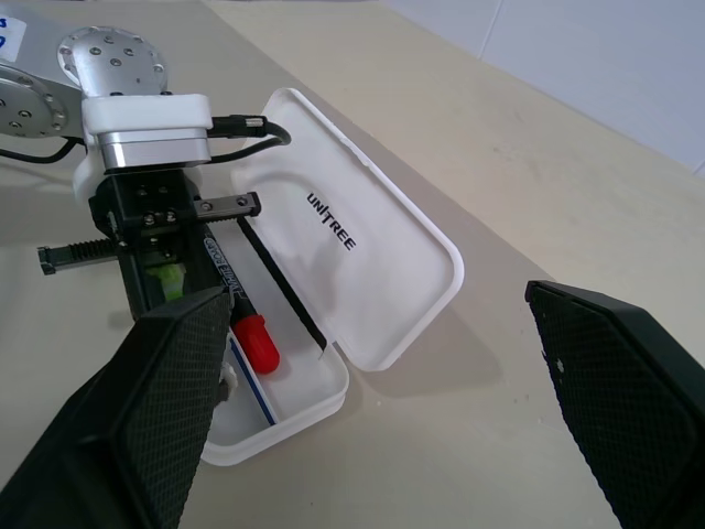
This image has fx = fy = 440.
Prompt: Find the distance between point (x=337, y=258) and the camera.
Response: around 0.269 m

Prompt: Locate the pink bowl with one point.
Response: I don't see any pink bowl in this image.

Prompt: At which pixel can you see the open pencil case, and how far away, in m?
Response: (x=376, y=249), 0.251 m

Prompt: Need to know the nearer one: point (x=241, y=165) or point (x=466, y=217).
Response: point (x=241, y=165)

